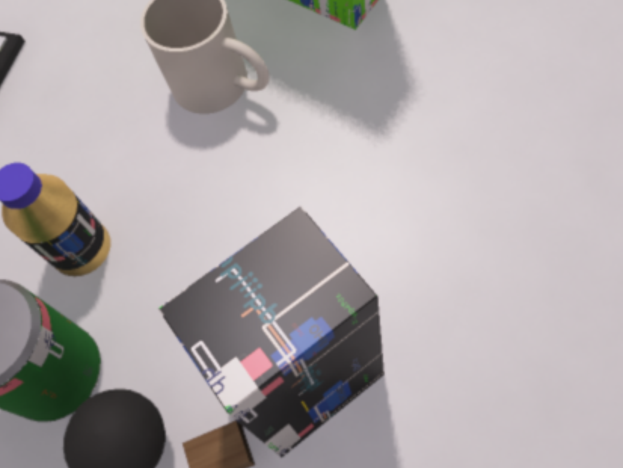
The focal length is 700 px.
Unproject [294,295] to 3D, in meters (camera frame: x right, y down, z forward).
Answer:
(-0.008, 0.031, 0.360)

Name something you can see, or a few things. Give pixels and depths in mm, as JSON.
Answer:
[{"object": "can", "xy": [12, 352], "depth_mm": 437}, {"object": "bottle", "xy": [50, 219], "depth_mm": 500}]

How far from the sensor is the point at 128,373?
538 mm

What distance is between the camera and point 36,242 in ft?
1.680

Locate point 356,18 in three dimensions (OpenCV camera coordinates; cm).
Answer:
(4.2, -20.0, 63.7)

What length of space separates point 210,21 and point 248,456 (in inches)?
14.44

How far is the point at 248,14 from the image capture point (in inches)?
26.43

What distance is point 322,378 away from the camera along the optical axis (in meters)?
0.406

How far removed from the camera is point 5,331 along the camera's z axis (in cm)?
44.3

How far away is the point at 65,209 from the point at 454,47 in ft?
1.197

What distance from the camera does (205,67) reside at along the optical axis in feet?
1.873

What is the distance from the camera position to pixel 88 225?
0.541 meters

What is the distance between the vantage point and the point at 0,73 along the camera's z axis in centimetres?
66.1
